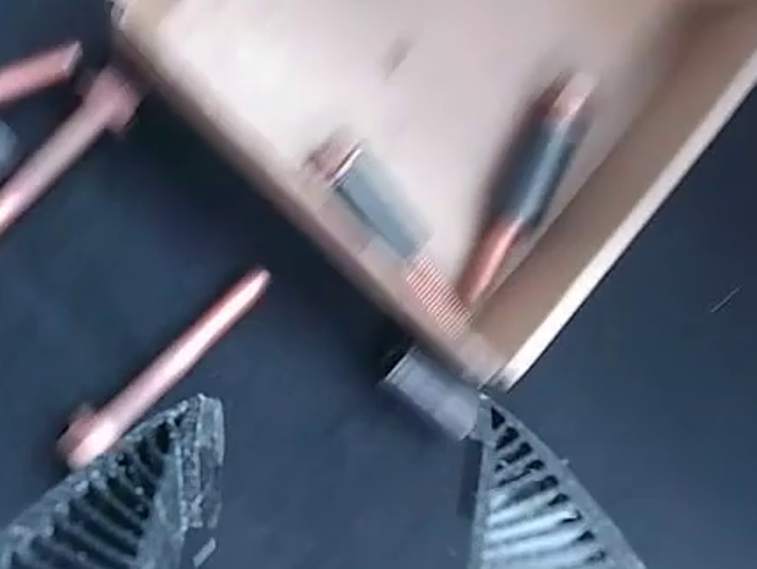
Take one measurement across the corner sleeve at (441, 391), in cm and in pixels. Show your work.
Real span ≈ 1.6 cm
Opposite edges: (425, 415), (452, 375)
Span in pixels = √((452 − 425)² + (415 − 375)²) = 48 px
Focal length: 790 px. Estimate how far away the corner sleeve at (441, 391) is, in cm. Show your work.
Distance from the camera = focal length × real span / span in pixels = 790 × 1.6 / 48 = 26.3 cm
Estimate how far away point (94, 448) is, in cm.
23.3
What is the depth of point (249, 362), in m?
0.253
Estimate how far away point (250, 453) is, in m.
0.254
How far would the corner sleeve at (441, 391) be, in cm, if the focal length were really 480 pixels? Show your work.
Distance from the camera = focal length × real span / span in pixels = 480 × 1.6 / 48 = 16.0 cm
